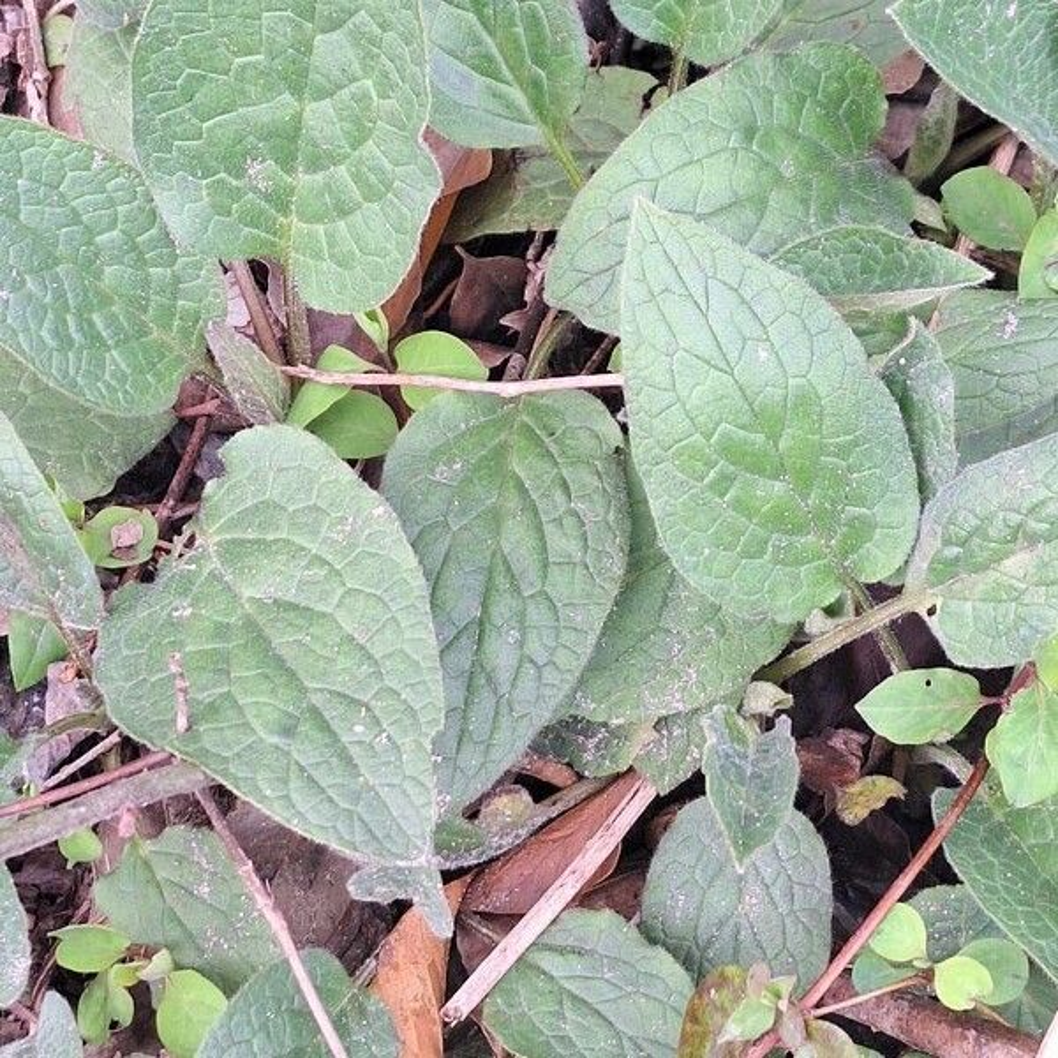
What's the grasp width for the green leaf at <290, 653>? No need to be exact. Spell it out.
Seven centimetres.
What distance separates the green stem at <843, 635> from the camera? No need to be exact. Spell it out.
Forty-three centimetres.
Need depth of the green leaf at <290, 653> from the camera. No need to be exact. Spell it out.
Forty centimetres.
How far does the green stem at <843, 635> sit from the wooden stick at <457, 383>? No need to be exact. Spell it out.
Ten centimetres.
